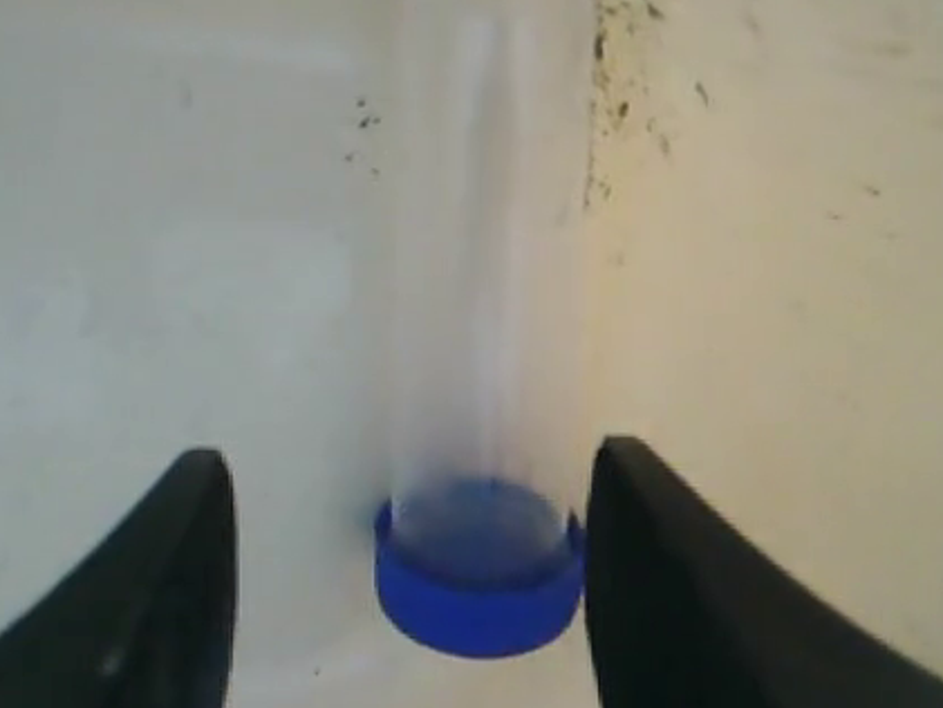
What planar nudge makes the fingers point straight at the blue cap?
0.8 cm to the right and 4.2 cm down, roughly.

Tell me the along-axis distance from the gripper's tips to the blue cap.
Something like 3.5 cm.

